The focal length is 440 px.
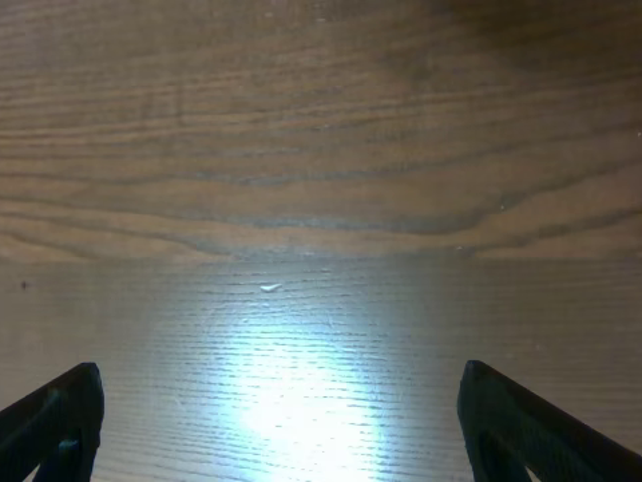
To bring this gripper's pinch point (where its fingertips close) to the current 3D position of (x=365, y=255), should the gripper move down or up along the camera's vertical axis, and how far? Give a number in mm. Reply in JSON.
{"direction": "up", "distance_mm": 26}

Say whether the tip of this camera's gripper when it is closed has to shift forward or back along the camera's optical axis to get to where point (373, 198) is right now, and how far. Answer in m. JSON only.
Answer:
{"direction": "forward", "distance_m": 0.153}

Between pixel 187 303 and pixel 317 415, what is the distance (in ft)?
0.354

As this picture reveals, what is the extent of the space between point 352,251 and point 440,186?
0.059 metres

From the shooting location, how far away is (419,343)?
25.6 centimetres

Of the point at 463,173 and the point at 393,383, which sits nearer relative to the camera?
the point at 463,173

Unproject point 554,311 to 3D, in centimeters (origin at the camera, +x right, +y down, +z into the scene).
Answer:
(12.3, 3.7, 24.3)

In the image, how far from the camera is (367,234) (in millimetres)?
251

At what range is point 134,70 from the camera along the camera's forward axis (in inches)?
10.07

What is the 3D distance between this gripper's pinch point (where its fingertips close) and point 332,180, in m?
0.170

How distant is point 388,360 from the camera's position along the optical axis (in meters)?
0.260

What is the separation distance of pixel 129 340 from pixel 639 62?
32.7cm

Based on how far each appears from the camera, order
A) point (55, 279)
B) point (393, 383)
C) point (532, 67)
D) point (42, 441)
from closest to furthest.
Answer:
point (42, 441) < point (532, 67) < point (393, 383) < point (55, 279)

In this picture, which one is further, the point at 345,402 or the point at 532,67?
the point at 345,402

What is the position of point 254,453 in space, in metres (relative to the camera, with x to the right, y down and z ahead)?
(-0.044, 0.139, 0.281)

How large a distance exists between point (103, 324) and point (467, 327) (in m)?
0.232

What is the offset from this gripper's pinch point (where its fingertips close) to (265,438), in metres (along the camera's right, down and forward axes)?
(-0.027, 0.093, 0.184)

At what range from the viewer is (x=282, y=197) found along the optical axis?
255 millimetres

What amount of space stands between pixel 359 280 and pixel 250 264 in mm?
66

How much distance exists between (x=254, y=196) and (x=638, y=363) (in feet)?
0.734

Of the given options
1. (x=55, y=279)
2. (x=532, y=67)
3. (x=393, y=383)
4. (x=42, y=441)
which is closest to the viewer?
(x=42, y=441)

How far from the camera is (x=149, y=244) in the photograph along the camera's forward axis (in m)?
0.271

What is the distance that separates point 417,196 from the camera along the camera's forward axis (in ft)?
0.801

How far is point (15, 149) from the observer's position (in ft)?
0.900

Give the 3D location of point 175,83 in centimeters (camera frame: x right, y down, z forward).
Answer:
(-8.8, -9.5, 25.4)

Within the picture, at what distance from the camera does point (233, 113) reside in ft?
0.824

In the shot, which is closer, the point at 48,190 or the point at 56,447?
the point at 56,447
